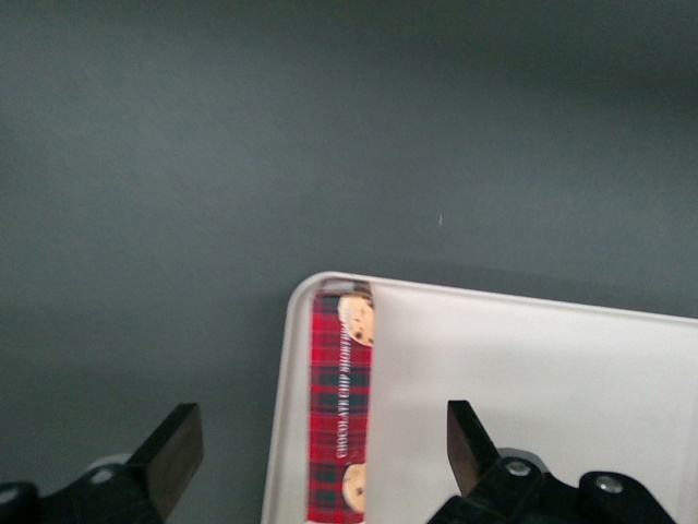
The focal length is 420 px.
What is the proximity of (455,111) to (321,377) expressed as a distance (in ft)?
0.692

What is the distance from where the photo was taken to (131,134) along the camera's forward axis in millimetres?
297

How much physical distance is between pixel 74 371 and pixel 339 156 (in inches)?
9.84

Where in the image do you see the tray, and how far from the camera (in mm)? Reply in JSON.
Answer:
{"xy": [545, 371], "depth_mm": 315}

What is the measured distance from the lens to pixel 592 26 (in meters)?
0.305

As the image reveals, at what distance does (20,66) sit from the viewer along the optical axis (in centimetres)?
28.9

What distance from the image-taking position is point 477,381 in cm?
31.3

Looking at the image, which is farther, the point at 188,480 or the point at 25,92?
the point at 25,92

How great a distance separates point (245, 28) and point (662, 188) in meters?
0.327

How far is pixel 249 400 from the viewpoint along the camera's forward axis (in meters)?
0.317

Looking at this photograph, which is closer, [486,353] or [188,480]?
[188,480]

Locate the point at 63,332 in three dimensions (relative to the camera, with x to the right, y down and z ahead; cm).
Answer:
(-21.0, 4.7, 30.6)

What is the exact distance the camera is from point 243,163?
0.304 meters

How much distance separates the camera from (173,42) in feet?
0.966

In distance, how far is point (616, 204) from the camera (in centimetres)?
31.5

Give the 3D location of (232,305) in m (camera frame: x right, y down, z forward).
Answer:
(-0.088, 0.028, 0.313)

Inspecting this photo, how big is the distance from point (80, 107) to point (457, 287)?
0.973ft
